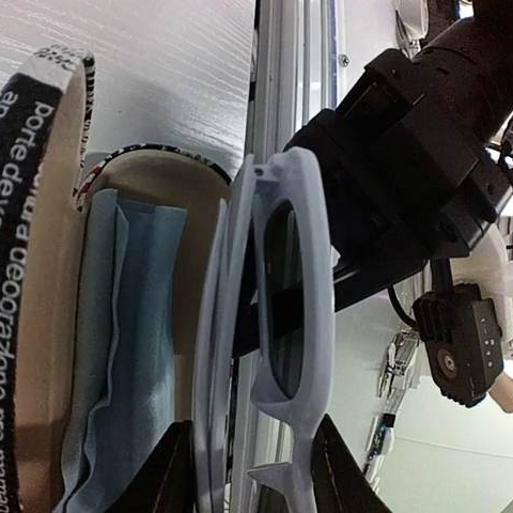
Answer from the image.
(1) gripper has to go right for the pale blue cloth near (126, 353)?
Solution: No
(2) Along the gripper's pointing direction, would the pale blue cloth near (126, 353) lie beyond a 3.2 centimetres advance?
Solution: No
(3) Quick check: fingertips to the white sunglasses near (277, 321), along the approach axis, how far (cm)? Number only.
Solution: 1.0
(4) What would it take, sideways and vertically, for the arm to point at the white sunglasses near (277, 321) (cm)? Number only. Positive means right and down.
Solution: 0.9, -3.5
